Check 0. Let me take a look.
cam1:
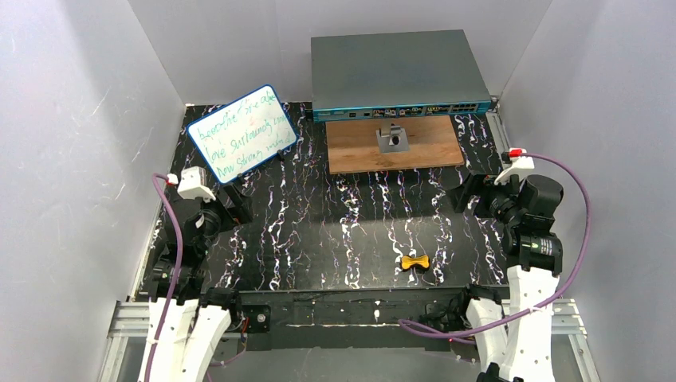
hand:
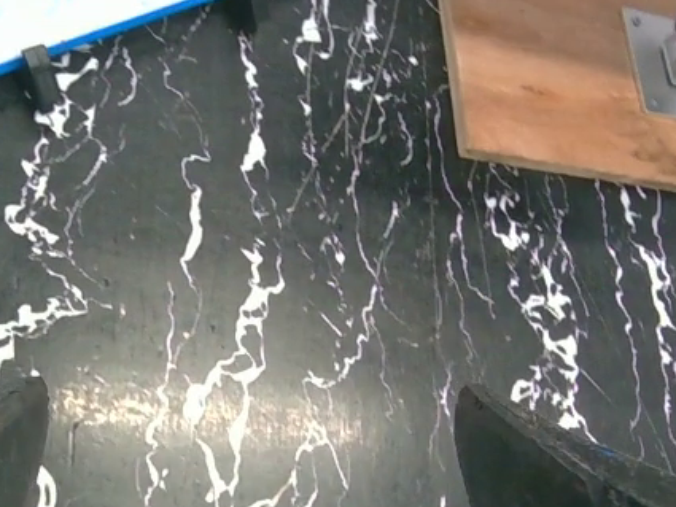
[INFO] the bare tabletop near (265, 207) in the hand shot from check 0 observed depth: 0.42 meters
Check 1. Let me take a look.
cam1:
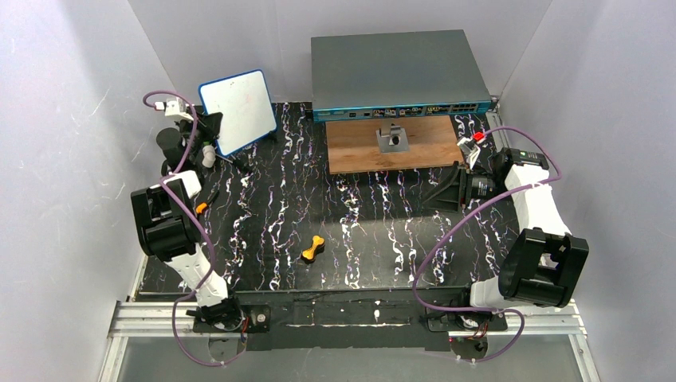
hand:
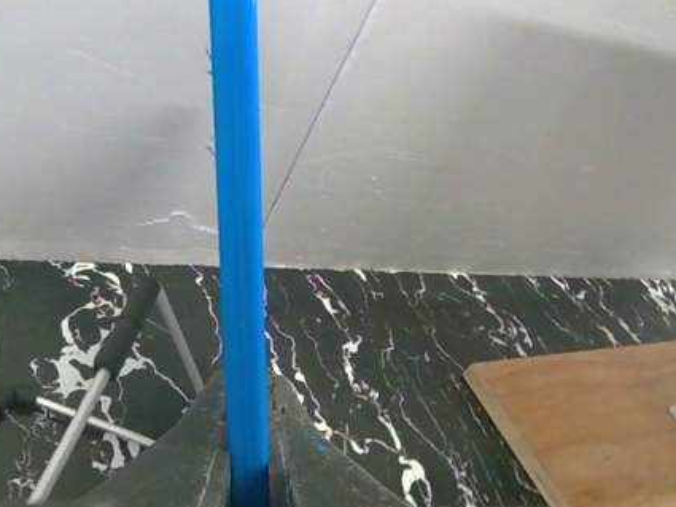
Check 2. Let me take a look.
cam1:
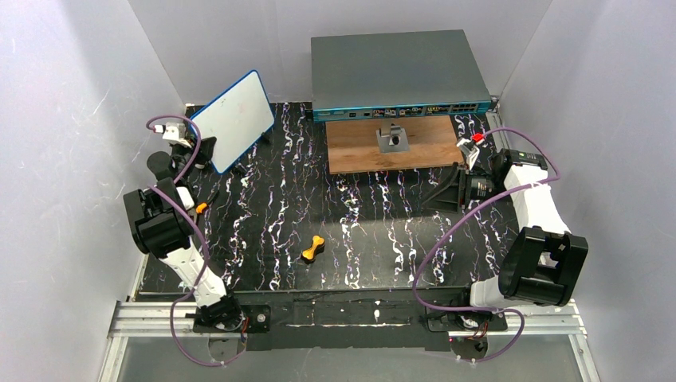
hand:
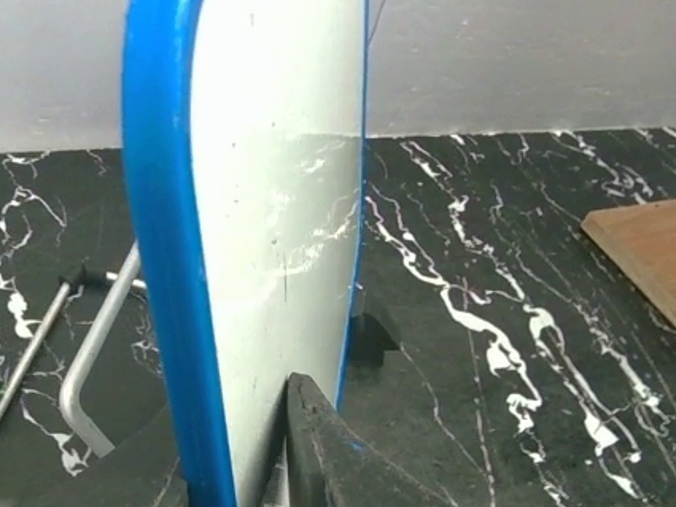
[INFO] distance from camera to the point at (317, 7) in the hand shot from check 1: 0.38 meters
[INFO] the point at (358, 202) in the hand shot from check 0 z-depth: 0.45 meters
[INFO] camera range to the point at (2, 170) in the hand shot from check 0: 0.36 meters
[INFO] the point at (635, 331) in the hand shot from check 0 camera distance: 0.52 meters
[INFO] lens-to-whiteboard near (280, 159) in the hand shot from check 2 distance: 0.11 meters
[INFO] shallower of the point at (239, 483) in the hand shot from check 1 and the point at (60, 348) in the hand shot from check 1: the point at (239, 483) in the hand shot from check 1
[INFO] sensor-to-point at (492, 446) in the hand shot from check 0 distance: 0.13 meters
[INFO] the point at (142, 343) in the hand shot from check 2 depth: 0.32 meters
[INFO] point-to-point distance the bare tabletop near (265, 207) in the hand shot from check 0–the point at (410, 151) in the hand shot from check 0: 0.12 meters
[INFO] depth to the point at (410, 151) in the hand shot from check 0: 0.49 meters
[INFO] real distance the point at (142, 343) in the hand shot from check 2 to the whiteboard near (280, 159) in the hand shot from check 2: 0.24 meters
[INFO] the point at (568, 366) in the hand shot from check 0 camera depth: 0.48 meters
